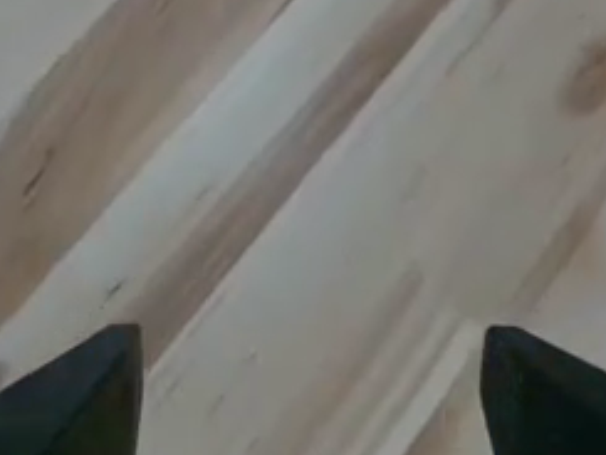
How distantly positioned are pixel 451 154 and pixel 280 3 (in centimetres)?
8.2

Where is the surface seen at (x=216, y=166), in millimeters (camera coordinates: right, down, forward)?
(-29, -20, 265)

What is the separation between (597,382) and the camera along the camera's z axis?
0.091 m

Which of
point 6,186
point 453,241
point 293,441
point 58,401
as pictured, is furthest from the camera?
point 453,241

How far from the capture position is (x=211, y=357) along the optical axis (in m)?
0.257

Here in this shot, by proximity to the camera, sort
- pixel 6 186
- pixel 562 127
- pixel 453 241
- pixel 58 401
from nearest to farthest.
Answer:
pixel 58 401 < pixel 6 186 < pixel 453 241 < pixel 562 127

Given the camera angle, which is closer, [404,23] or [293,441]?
[293,441]

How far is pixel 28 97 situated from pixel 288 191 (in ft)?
0.294

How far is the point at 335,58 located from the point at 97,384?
0.712 feet

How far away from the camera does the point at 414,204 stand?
0.944 feet

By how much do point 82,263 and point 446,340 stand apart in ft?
0.422

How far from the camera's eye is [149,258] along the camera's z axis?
0.254 m

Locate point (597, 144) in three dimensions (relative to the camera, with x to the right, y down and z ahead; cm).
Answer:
(11.3, -3.2, 31.7)

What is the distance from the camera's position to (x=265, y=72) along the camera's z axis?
0.900 ft

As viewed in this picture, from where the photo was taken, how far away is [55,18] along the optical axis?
0.827ft

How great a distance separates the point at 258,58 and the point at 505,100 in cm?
9.7

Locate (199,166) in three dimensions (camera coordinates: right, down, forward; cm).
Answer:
(-3.5, -2.0, 26.3)

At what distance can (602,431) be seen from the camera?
0.260 ft

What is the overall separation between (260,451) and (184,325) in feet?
0.158

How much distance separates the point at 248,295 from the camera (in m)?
0.264

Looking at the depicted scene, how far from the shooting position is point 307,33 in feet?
0.922

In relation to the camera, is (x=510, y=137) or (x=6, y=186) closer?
(x=6, y=186)

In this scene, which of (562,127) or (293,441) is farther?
(562,127)
